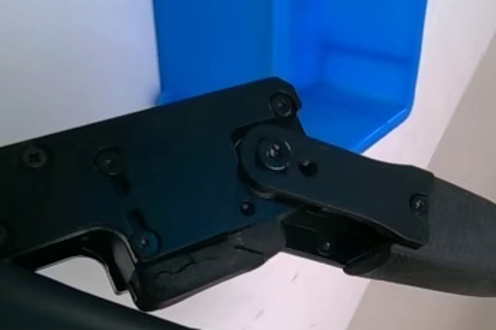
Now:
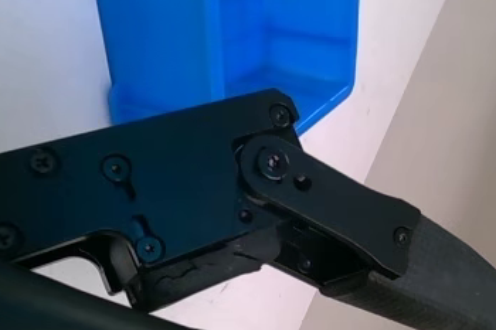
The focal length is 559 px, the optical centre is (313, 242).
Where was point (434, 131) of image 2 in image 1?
[479, 161]
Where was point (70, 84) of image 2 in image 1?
[117, 87]
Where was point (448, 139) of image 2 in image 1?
[493, 171]
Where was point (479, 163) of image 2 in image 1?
out of view
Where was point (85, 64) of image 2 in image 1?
[135, 67]
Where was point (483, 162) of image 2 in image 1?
out of view
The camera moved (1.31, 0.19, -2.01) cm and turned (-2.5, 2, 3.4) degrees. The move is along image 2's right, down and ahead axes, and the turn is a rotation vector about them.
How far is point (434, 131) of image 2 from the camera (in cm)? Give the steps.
Match in image 1: (479, 161)
Lens distortion: small
Corrected for the turn = (479, 161) rotated by (2.5, -2, -3.4) degrees = (453, 128)
Parallax in x = 453 − 434 = 19 px
Pixels from centre = 453 − 313 = 140 px
Depth = (focal length × move right − pixels from centre × move ahead) ÷ parallax = (559 × 1.31 − 140 × (-2.01)) ÷ 19 = (732.29 − (-281.4)) ÷ 19 = 1013.69 ÷ 19 = 53.4 cm
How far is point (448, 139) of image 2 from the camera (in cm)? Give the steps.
Match in image 1: (493, 171)
Lens distortion: small
Corrected for the turn = (493, 171) rotated by (2.5, -2, -3.4) degrees = (468, 137)
Parallax in x = 468 − 448 = 20 px
Pixels from centre = 468 − 313 = 155 px
Depth = (focal length × move right − pixels from centre × move ahead) ÷ parallax = (559 × 1.31 − 155 × (-2.01)) ÷ 20 = (732.29 − (-311.55)) ÷ 20 = 1043.84 ÷ 20 = 52.2 cm
